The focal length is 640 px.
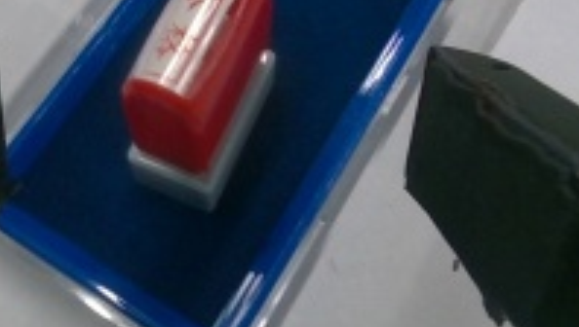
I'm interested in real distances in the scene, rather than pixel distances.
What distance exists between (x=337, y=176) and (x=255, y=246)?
29mm

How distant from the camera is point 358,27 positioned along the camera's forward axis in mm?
193

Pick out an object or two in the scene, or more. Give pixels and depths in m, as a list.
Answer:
- tray (364, 109): 0.183 m
- stamp (200, 59): 0.135 m

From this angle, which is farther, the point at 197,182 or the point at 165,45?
the point at 197,182

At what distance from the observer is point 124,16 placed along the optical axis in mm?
184

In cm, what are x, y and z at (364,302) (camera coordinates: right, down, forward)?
(1.9, 3.7, 17.8)

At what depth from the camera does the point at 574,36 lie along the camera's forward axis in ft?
0.69

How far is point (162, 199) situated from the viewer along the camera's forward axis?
16.8 cm

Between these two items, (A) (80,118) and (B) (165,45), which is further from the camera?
(A) (80,118)

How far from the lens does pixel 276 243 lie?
0.17 meters

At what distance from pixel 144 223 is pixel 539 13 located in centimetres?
13.7

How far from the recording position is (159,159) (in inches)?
6.07

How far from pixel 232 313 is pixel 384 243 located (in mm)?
50

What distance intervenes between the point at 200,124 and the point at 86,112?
0.05 metres

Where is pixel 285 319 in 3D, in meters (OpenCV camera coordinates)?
(-0.002, 0.042, 0.174)

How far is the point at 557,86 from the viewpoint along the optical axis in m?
0.20

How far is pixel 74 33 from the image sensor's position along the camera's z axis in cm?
20.1
